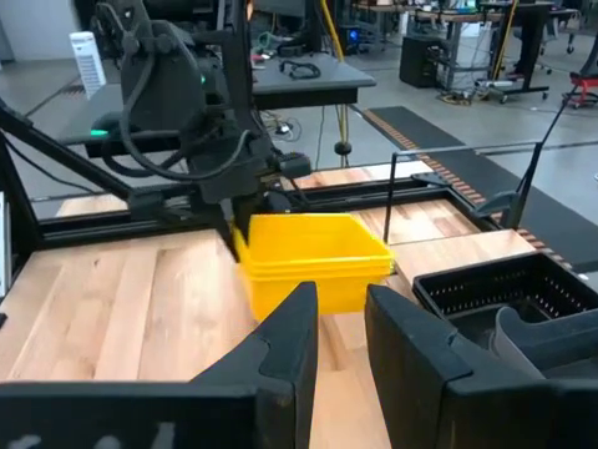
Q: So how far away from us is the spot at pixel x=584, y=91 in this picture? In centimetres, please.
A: 395.1
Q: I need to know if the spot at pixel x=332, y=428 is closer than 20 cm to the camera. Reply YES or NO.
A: NO
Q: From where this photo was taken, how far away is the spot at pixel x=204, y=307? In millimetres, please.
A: 528
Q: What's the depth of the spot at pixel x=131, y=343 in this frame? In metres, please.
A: 0.477
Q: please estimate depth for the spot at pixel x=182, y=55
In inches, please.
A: 11.7
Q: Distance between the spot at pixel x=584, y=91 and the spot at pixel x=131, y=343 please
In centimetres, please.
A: 485.8
